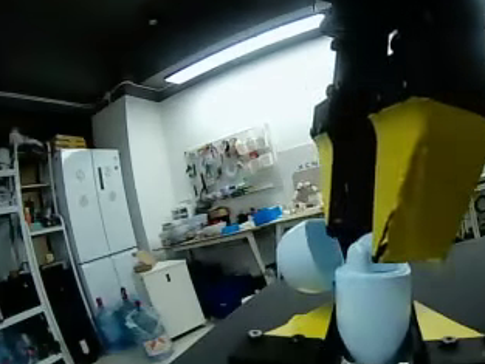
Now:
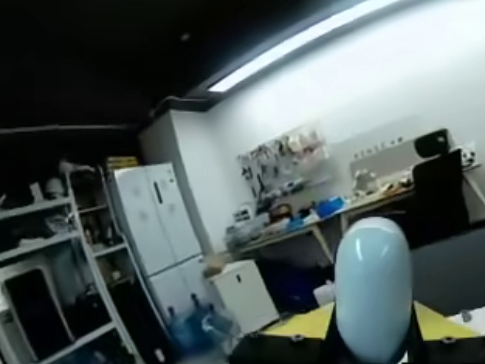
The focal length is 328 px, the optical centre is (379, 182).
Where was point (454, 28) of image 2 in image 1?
hidden
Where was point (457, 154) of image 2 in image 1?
hidden
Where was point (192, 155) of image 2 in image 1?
[140, 145]
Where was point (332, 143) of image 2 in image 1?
[278, 150]
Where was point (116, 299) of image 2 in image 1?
[47, 282]
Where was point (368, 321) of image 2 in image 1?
moved
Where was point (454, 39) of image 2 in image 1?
hidden
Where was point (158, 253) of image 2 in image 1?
[93, 240]
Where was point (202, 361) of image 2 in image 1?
[124, 358]
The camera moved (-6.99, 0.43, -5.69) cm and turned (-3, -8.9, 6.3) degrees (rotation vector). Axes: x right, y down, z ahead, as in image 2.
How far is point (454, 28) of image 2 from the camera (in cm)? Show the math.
Same point in image 1: hidden, so can't triangulate
Estimated depth ≈ 293.2 cm
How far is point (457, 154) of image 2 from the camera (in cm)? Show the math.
Same point in image 1: hidden, so can't triangulate
Estimated depth ≈ 212.0 cm
